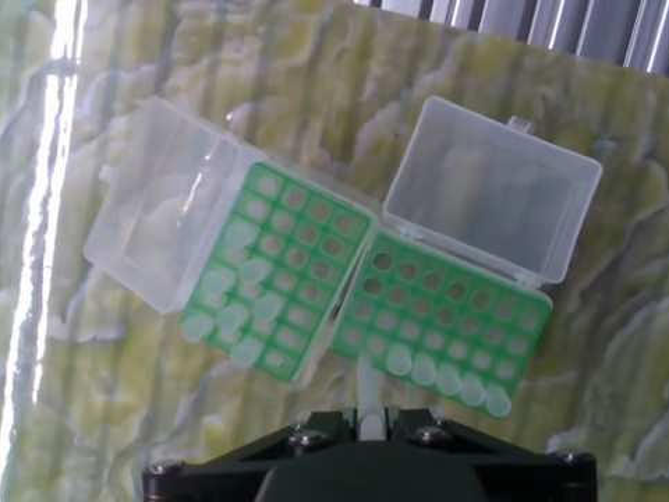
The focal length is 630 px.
> Identify the one closer to the camera: the spot at (197, 49) or the spot at (240, 271).
A. the spot at (240, 271) B. the spot at (197, 49)
A
> Does the spot at (251, 131) lie beyond 910 mm of the camera?
A. No B. Yes
A
> Could you check if the spot at (35, 46) is closer to the camera than 380 mm?
A. Yes B. No
B
> How far is the spot at (197, 49) to the spot at (151, 88)?
A. 102 mm B. 207 mm C. 50 mm
C
> Depth of the spot at (63, 156) from the viewer?
A. 329 mm B. 197 mm C. 548 mm D. 118 mm
C
> Can you measure the spot at (251, 131) to the spot at (63, 156)?
A. 75 mm B. 161 mm
B
> The spot at (151, 88): less than 700 mm from camera?
A. No B. Yes
B
> what is distance of the spot at (252, 198) to the camera
A. 398 mm B. 675 mm C. 1145 mm
A
